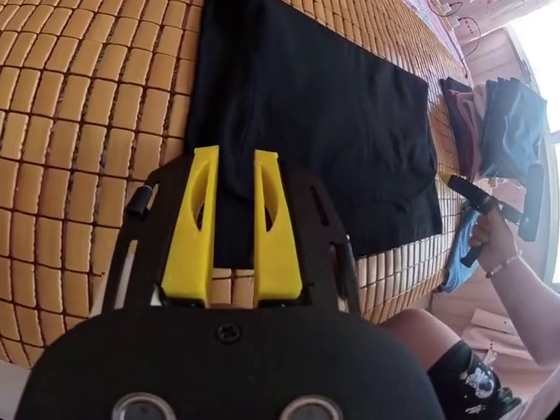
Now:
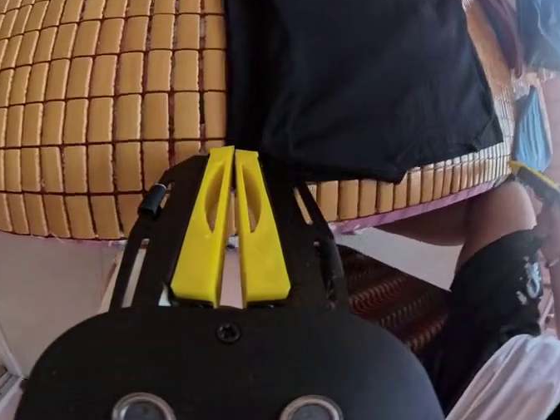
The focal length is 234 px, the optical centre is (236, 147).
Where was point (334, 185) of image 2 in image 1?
hidden
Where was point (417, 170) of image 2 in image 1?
hidden
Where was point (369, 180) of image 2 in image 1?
hidden
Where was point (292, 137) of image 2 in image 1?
hidden
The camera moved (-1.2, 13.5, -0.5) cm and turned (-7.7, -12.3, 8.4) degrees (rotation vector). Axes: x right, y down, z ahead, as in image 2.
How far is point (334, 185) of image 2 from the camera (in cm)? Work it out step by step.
Match in image 1: hidden, so can't triangulate
Depth by eye ≈ 20.3 cm
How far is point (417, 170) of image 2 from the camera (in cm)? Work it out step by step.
Match in image 1: hidden, so can't triangulate
Depth by eye ≈ 22.2 cm
